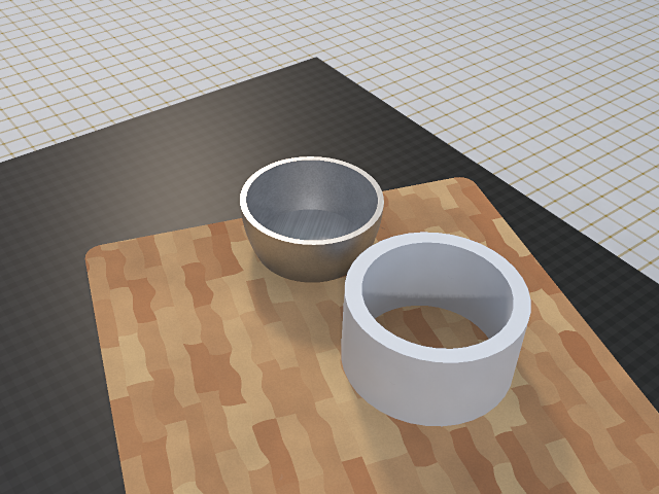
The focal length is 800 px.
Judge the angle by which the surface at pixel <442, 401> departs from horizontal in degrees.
~90°.
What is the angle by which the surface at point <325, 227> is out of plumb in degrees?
~90°.
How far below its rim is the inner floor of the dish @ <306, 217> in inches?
~1.4in.
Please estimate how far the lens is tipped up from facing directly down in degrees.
~49°.
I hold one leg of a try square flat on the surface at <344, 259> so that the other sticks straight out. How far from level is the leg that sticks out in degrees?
~11°.
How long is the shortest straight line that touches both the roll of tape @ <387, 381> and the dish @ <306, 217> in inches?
~0.8in.
